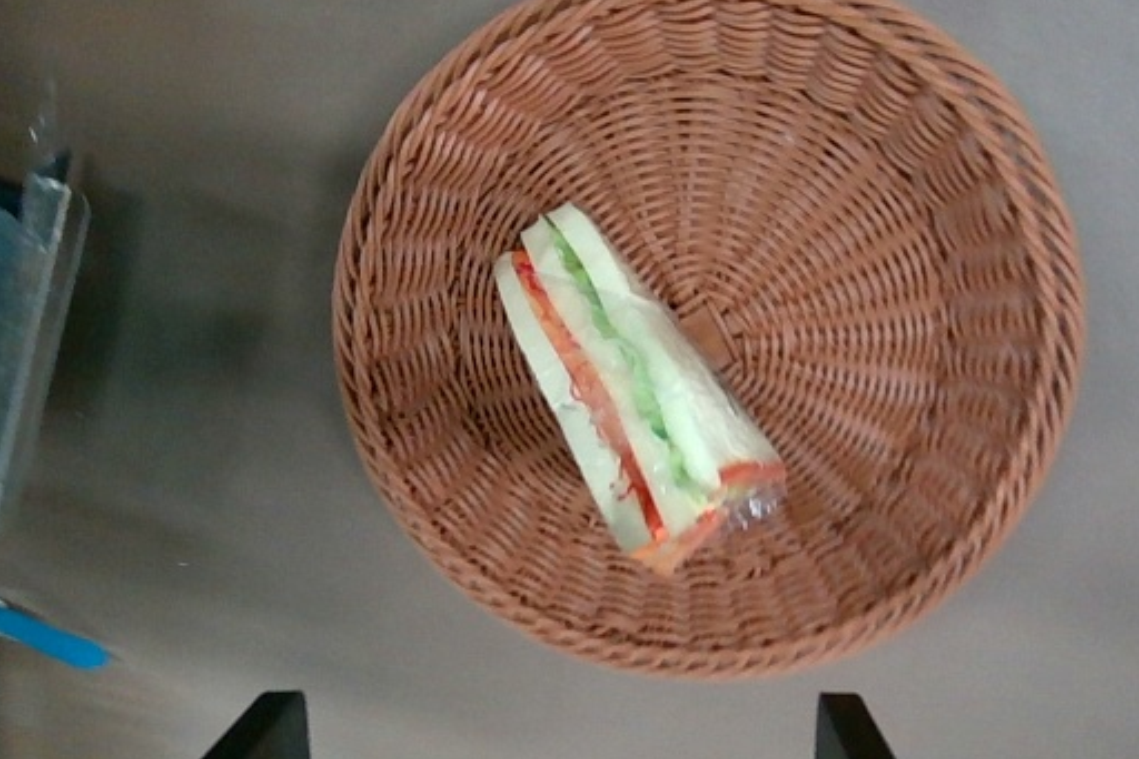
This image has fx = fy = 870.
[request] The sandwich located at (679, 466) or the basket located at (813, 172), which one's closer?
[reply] the sandwich
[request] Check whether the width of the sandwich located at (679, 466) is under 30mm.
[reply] no
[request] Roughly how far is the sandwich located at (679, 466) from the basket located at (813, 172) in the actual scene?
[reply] roughly 14.2cm
